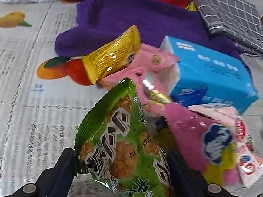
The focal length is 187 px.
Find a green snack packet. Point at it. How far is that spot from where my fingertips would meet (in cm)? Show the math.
Where the fingertips would meet: at (120, 153), depth: about 13.1 cm
Green snack packet: at (125, 155), depth: about 8.8 cm
Forward = object depth - fingertip depth = 8.8 - 13.1 = -4.3 cm
Right of the fingertips: about 0.2 cm
Down from the fingertips: about -1.0 cm
Straight-line distance = sqrt(forward^2 + right^2 + down^2) = sqrt((-4.3)^2 + 0.2^2 + (-1.0)^2) = 4.4 cm
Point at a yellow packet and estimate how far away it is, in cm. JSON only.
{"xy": [112, 59], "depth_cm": 22.1}
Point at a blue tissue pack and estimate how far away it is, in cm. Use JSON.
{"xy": [211, 76], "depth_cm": 21.6}
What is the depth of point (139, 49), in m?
0.20
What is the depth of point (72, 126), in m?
0.20
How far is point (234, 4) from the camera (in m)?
0.48
